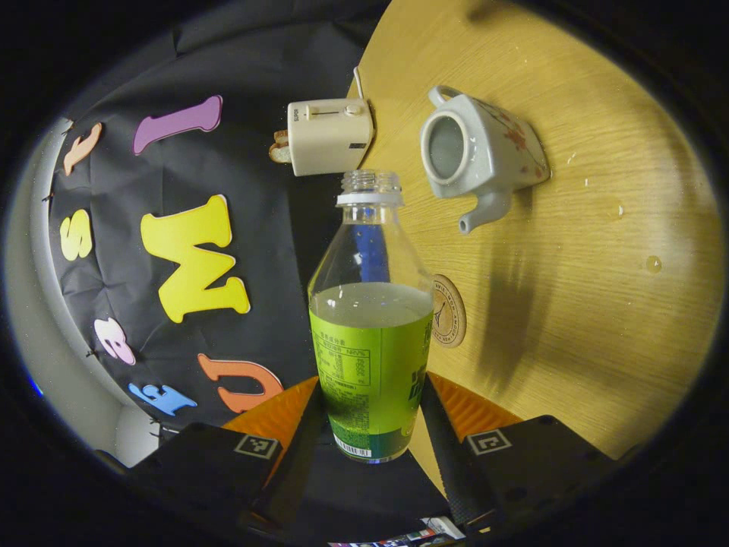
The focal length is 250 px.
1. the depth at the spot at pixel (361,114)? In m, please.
about 0.319 m
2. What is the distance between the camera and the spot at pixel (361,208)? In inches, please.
about 3.9 in
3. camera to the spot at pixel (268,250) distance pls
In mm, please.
about 533 mm
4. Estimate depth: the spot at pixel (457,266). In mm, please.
about 285 mm
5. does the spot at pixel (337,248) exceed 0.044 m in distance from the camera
yep
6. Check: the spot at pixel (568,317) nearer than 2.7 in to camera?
nope
